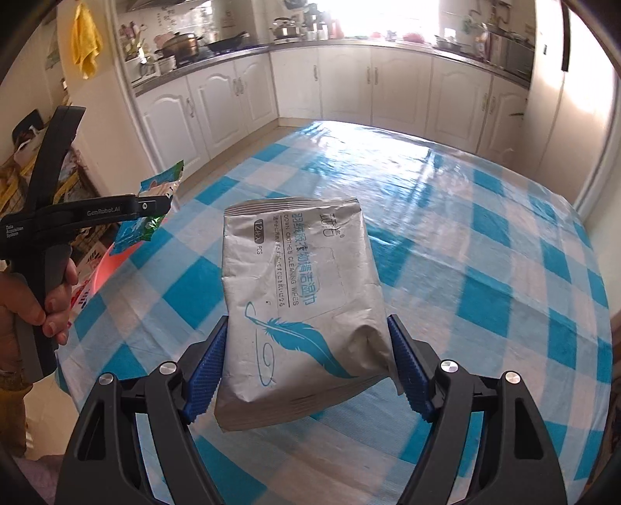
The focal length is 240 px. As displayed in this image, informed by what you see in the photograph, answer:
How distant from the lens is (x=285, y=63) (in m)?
1.399

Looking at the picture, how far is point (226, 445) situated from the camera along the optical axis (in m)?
0.108

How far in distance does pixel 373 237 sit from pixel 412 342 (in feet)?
0.452

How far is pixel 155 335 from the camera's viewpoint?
0.159m

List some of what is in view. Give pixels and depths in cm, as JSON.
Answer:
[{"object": "blue feather", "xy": [302, 339], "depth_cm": 9.9}, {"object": "blue-and-white checked tablecloth", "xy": [485, 249], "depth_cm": 19.7}]

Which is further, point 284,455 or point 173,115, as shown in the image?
point 173,115

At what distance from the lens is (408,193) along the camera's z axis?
0.256 m

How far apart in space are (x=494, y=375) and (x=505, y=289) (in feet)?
0.276

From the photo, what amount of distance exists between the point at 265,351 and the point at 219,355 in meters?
0.021

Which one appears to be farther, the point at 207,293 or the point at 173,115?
the point at 173,115

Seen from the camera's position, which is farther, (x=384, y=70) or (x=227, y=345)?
(x=384, y=70)

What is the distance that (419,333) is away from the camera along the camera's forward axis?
15.3cm

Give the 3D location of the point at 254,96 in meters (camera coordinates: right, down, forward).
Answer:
(-0.445, -1.222, 1.480)

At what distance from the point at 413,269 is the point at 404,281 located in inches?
0.63

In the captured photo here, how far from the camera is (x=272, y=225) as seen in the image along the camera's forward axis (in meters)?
0.142

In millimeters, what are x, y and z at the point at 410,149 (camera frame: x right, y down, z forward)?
(157, -174, 334)

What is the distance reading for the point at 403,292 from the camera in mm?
175

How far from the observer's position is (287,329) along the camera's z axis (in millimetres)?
103
